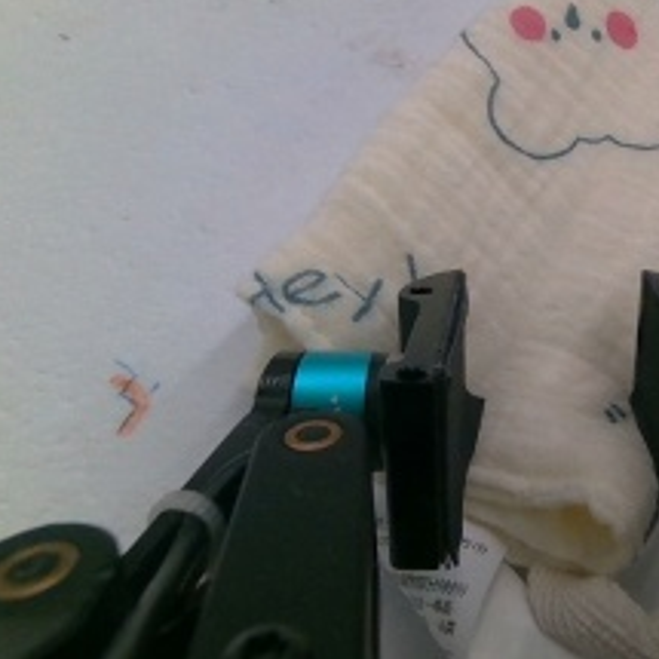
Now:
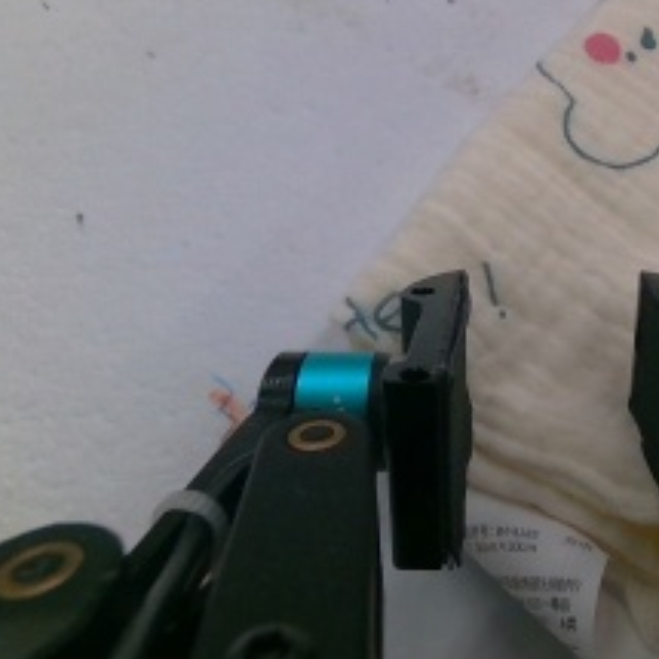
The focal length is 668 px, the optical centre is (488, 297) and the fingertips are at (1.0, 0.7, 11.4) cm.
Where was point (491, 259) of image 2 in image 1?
[416, 250]
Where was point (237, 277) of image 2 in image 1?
[145, 258]
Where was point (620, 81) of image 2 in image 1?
[544, 61]
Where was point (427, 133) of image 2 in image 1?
[349, 108]
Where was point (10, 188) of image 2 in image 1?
out of view
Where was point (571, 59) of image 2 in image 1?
[498, 33]
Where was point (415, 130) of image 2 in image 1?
[337, 106]
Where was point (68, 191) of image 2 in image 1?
out of view
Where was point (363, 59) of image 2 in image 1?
[286, 37]
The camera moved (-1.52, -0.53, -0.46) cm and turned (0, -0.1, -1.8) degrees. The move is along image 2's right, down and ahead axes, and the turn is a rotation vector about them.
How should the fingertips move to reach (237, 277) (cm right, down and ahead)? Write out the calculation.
In image 1: (145, 258)
Lens distortion: small
With the camera's turn undone = (145, 258) rotated by (0, 0.1, 1.8) degrees = (148, 247)
Disparity in x = 148 − 237 = -89 px
Pixels from centre = 148 − 488 = -340 px
Depth = (focal length × move right − pixels from centre × move ahead) / disparity = (668 × (-1.52) − (-340) × (-0.46)) / (-89) = (-1015.36 − 156.4) / (-89) = -1171.76 / (-89) = 13.2 cm
Right of the camera = (x − centre x) × depth / focal length = (237 − 488) × 13.2 / 668 = -5.0 cm
Down from the camera = (y − centre y) × depth / focal length = (277 − 297) × 13.2 / 668 = -0.4 cm
Offset = (right, down, depth) − fingertips = (-5.0, -0.4, 13.2) − (1.0, 0.7, 11.4) = (-6.0, -1.1, 1.8) cm
Between the fingers? no
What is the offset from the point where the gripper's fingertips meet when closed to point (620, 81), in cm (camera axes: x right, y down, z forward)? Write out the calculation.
In image 1: (544, 61)
Lens distortion: small
With the camera's turn undone = (544, 61) rotated by (0, 0.1, 1.8) degrees = (553, 63)
Disparity in x = 553 − 620 = -67 px
Pixels from centre = 553 − 488 = 65 px
Depth = (focal length × move right − pixels from centre × move ahead) / disparity = (668 × (-1.52) − 65 × (-0.46)) / (-67) = (-1015.36 − (-29.9)) / (-67) = -985.46 / (-67) = 14.7 cm
Right of the camera = (x − centre x) × depth / focal length = (620 − 488) × 14.7 / 668 = 2.9 cm
Down from the camera = (y − centre y) × depth / focal length = (81 − 297) × 14.7 / 668 = -4.8 cm
Offset = (right, down, depth) − fingertips = (2.9, -4.8, 14.7) − (1.0, 0.7, 11.4) = (1.9, -5.5, 3.3) cm
Between the fingers? no
